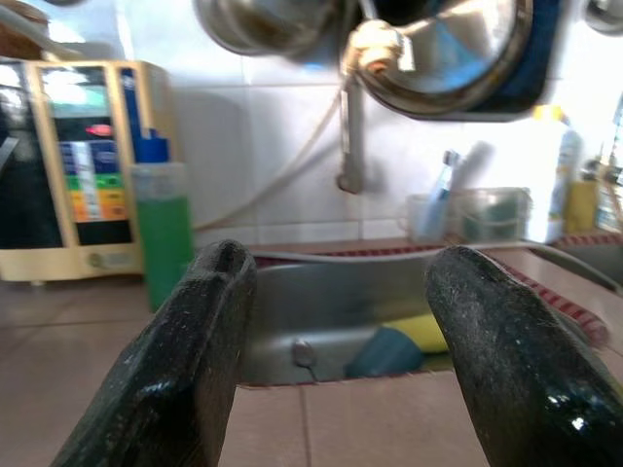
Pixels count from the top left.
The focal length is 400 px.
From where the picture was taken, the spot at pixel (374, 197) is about 70 cm away.
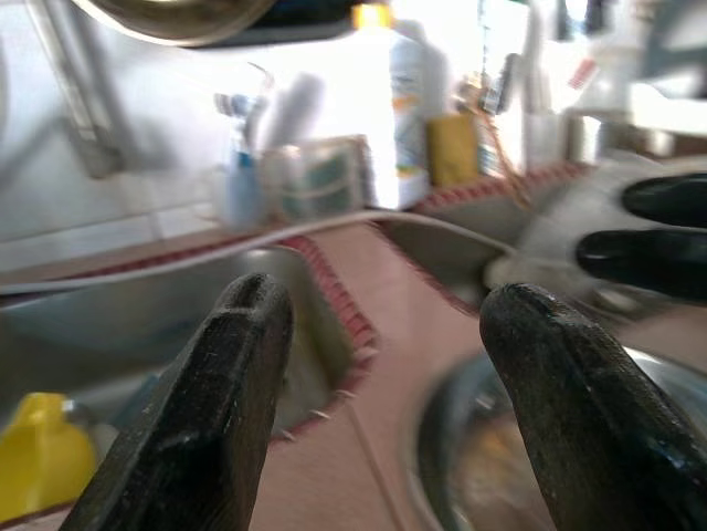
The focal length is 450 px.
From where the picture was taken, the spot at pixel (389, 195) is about 54 cm away.
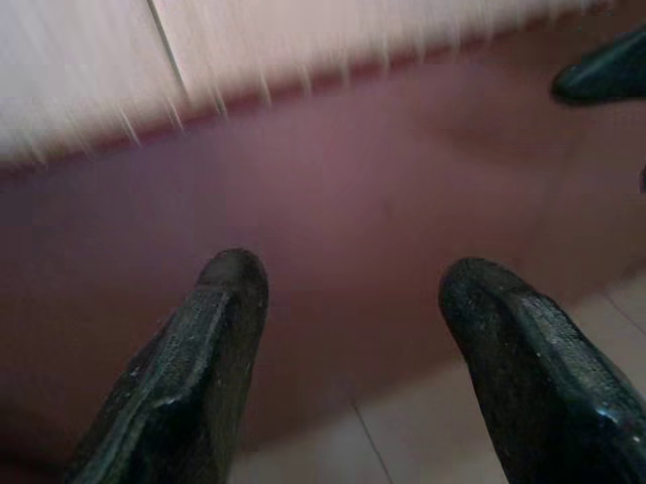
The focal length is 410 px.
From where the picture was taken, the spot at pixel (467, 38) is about 22 cm away.
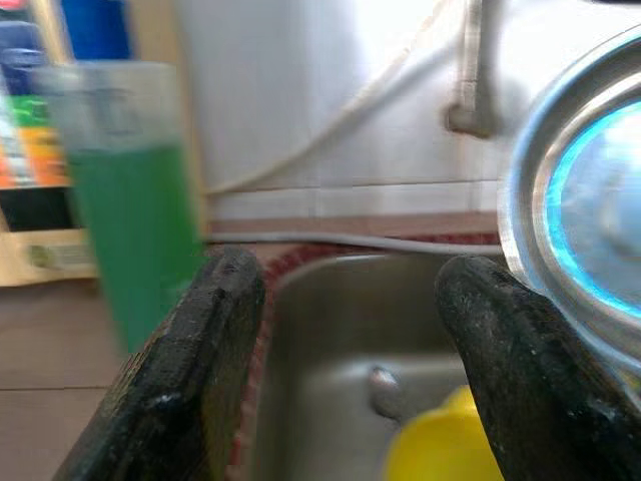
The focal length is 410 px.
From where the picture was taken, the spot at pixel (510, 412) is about 7 cm away.
